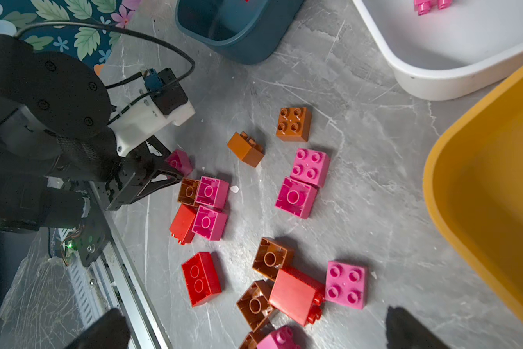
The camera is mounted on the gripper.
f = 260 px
The left/right displacement of the yellow bin at pixel x=519, y=166 relative to the tool tip is 20.0 centimetres to the right.
Measured at the fingertips, my distance to the red lego at pixel x=202, y=279 is 22.6 centimetres.
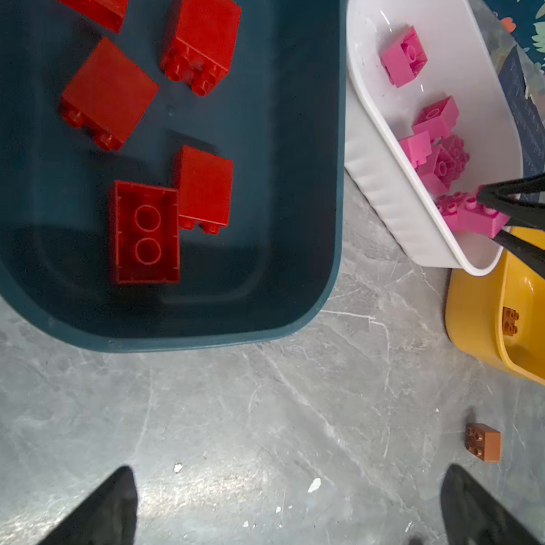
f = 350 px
The left/right displacement of the pink brick at pixel x=404, y=58 relative to the tool tip is 9.3 centimetres to the right.
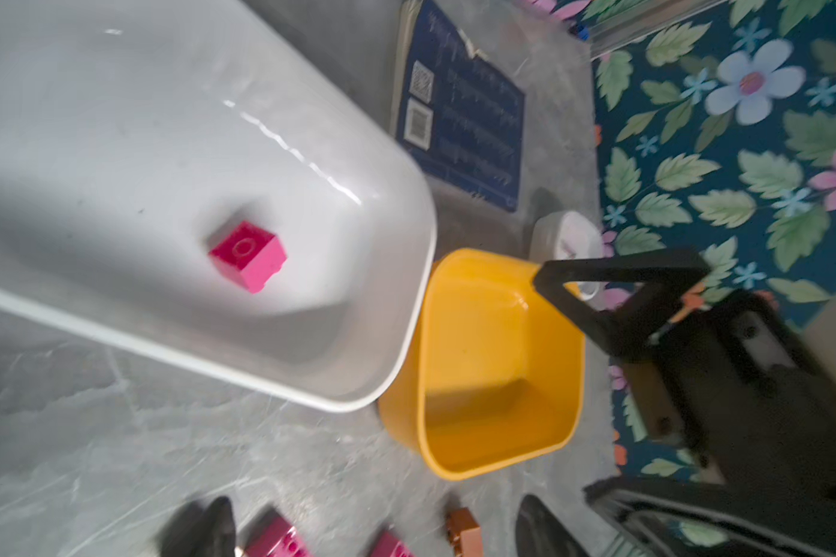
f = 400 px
The left/right displacement of the small pink lego at pixel x=249, y=255 relative to the tool tip is 8.0 centimetres to the left.
